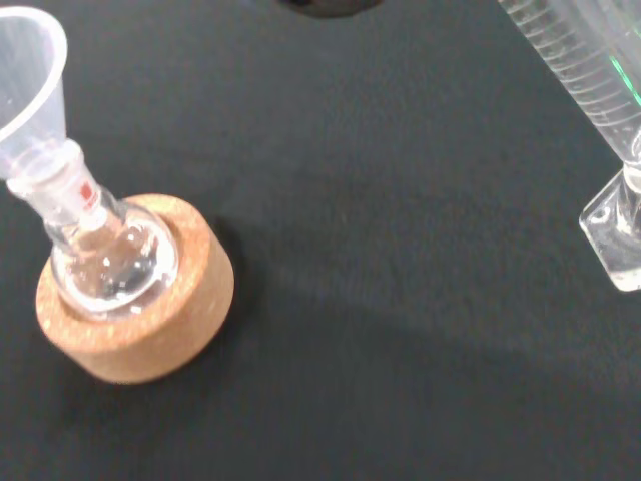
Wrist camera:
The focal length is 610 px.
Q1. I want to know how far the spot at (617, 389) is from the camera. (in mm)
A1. About 216 millimeters

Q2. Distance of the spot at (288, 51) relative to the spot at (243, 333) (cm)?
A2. About 19.5 centimeters

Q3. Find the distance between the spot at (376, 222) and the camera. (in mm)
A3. About 285 millimeters

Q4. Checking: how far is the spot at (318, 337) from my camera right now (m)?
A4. About 0.256 meters

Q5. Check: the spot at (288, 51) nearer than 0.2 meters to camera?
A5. No

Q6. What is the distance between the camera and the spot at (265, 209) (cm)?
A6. About 30.6 centimeters

